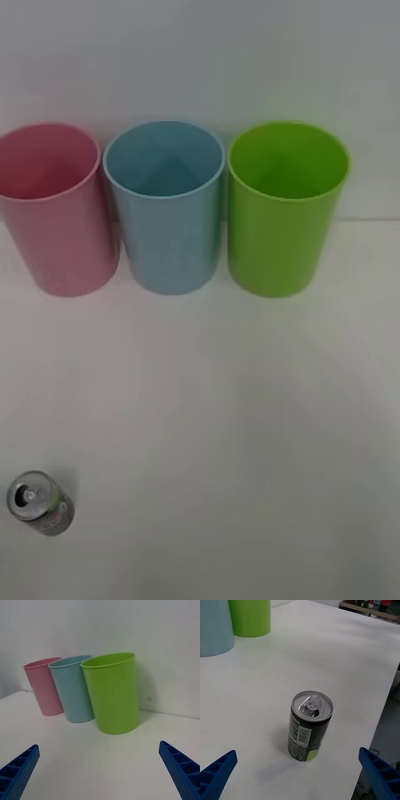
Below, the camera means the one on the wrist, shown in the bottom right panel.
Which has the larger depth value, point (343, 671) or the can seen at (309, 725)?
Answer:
point (343, 671)
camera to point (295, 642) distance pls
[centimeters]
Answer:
55.8 centimeters
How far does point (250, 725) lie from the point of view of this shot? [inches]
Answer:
11.6 inches
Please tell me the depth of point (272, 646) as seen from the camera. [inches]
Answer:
20.6 inches
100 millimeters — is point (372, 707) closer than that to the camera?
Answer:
no
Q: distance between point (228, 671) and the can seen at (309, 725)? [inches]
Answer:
12.1 inches
